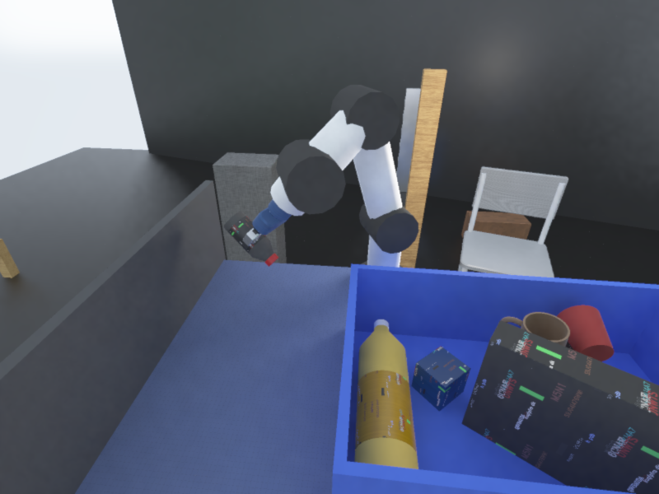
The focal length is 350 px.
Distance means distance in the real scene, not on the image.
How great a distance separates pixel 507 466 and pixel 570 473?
3.21 inches

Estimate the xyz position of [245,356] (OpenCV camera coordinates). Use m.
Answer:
(-0.172, 0.223, 0.720)

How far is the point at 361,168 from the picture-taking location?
0.741 metres

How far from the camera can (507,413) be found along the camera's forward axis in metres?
0.530

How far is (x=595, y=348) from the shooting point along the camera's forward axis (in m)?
0.602

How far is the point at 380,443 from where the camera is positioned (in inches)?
18.88

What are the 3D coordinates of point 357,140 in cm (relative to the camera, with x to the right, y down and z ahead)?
(5.3, -19.8, 65.9)

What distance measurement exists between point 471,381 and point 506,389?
165 millimetres

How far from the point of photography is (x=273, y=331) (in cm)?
78.4

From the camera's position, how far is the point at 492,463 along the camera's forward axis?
1.783 feet

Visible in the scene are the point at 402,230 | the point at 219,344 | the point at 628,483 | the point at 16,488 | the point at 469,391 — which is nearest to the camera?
the point at 16,488

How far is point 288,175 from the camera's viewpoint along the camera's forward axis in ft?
1.915

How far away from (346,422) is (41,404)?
0.377 metres

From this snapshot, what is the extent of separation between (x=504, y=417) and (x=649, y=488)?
0.557 feet

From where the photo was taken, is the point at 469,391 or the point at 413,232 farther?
the point at 413,232

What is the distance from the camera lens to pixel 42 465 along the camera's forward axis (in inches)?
17.50

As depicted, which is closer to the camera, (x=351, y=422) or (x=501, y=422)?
(x=501, y=422)
